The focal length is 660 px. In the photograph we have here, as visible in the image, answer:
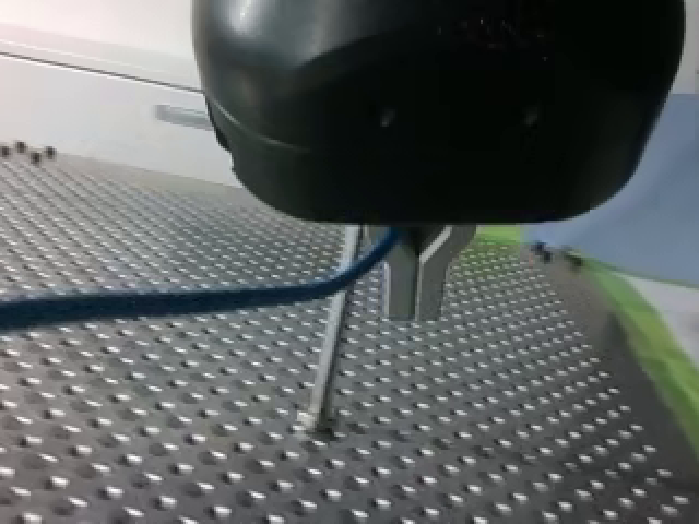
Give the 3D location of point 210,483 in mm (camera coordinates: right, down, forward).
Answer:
(-54, 86, 255)

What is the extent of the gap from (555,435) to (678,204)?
679 mm

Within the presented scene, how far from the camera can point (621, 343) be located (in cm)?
46.8

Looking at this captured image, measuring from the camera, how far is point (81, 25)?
1303mm

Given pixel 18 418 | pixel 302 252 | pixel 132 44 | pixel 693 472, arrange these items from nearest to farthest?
1. pixel 18 418
2. pixel 693 472
3. pixel 302 252
4. pixel 132 44

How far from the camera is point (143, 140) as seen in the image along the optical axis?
112.6 centimetres

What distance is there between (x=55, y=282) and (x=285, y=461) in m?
0.20

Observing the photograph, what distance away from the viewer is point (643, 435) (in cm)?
35.2

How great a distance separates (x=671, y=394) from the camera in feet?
1.33

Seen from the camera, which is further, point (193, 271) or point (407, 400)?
point (193, 271)

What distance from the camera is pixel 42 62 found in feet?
3.61

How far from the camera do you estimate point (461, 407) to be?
34.4cm

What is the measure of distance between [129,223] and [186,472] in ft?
0.99

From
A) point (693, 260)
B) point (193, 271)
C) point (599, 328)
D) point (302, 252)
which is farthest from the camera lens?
point (693, 260)

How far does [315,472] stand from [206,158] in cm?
92.5

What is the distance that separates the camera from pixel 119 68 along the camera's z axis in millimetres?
1103

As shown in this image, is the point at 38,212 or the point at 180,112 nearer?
the point at 38,212

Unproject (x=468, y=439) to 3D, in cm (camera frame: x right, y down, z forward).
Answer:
(5.8, 8.6, 31.8)

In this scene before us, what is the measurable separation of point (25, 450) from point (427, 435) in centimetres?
17.1

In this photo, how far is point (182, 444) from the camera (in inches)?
10.81

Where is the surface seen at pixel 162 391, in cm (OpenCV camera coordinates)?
(-8.6, 6.0, 30.8)

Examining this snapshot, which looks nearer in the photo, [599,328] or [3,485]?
[3,485]

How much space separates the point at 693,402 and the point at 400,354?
0.18 meters
